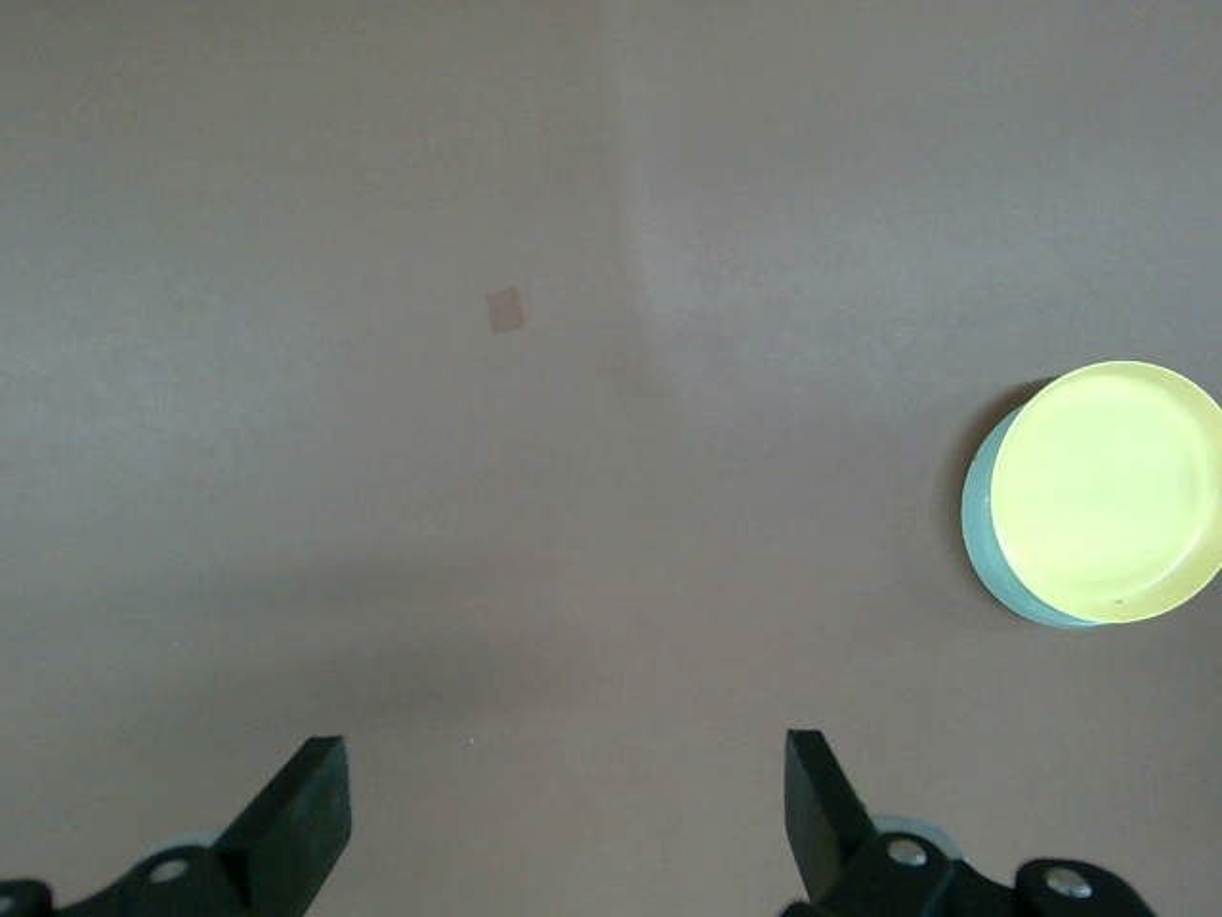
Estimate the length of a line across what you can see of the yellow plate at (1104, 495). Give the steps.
True span ≈ 18.3 cm
Edge pixels: (1106, 363), (1106, 621)
Span in pixels = 621 - 363 = 258 px
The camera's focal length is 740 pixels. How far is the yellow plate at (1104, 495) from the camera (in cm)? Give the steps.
Distance = focal length × true span / span in pixels = 740 × 18.3 / 258 = 52.5 cm
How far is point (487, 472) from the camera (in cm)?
53.7
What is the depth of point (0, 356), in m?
0.524
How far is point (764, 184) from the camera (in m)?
0.530
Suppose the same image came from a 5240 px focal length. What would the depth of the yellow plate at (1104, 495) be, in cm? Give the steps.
Distance = focal length × true span / span in pixels = 5240 × 18.3 / 258 = 371.7 cm
